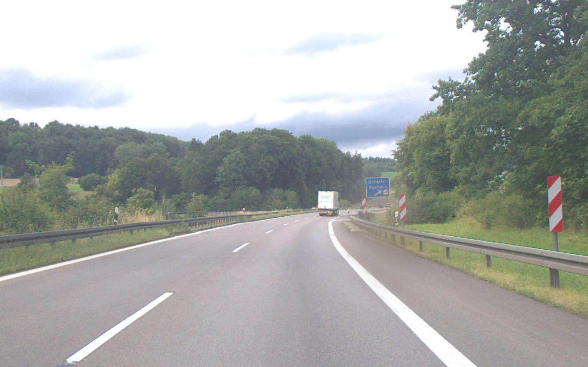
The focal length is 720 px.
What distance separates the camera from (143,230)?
35120 mm

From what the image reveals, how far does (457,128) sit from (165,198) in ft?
130

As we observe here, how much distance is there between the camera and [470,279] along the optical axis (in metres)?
15.6

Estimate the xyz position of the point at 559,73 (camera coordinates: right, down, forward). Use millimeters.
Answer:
(10492, -4144, 28539)

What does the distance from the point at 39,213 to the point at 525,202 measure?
22.9 m

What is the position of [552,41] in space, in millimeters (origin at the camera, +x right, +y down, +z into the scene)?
(10959, -5750, 30731)

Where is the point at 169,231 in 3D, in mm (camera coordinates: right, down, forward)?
(-6625, 2441, 38510)

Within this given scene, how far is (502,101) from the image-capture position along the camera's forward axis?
3011 centimetres

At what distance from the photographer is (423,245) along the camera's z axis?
27391mm

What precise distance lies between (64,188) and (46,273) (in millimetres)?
29248

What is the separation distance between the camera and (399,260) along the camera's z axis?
21.9 metres

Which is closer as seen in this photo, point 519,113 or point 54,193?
point 519,113

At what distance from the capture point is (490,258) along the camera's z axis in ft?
56.7

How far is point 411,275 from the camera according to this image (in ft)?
54.5

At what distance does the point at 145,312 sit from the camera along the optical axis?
10.3m

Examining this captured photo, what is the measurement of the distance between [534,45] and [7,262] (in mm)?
24892

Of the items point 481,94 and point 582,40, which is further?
point 481,94

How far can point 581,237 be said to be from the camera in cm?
2418

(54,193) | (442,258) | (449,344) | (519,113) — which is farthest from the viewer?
(54,193)

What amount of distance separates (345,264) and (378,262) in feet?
3.77

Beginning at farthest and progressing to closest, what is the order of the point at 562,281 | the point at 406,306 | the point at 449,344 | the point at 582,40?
the point at 582,40, the point at 562,281, the point at 406,306, the point at 449,344

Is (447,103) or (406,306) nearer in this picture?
(406,306)

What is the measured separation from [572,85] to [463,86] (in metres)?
7.19
